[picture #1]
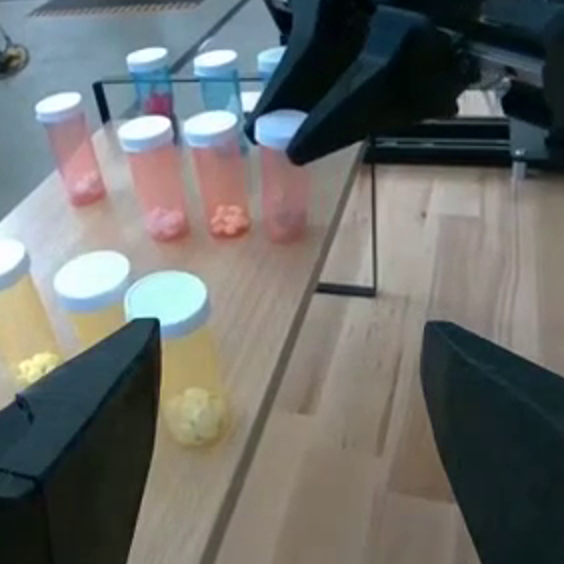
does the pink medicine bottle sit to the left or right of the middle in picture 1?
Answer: Left.
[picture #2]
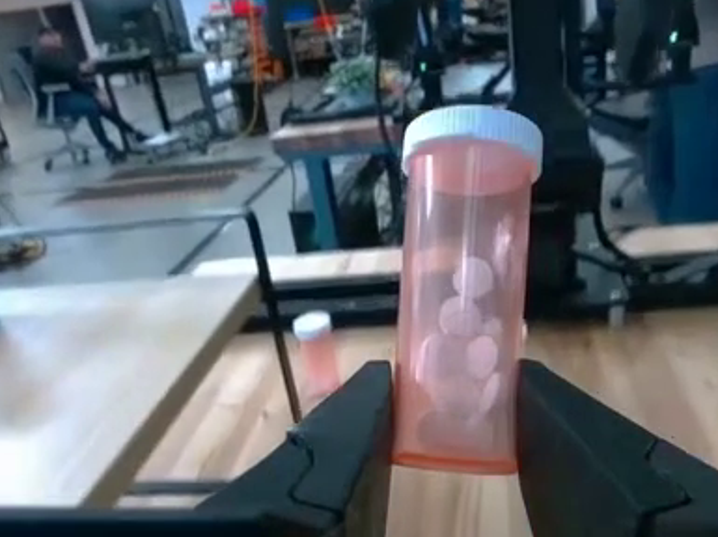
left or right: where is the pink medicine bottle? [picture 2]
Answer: Right.
